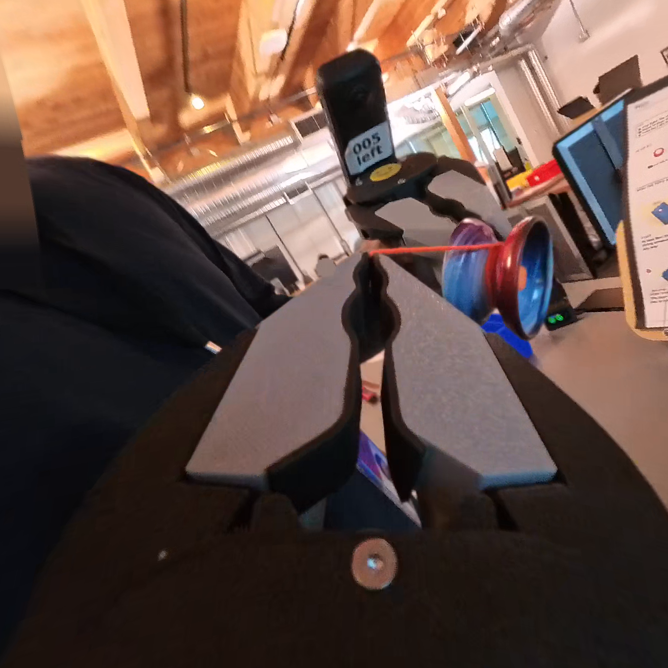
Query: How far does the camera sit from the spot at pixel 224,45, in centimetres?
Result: 376.2cm
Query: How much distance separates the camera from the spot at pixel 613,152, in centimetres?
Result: 88.8cm
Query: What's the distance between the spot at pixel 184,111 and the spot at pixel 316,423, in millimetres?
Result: 5533mm
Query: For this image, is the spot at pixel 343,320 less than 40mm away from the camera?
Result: no
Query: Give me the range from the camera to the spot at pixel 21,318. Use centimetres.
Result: 22.9cm
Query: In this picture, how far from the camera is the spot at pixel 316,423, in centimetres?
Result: 7.5cm
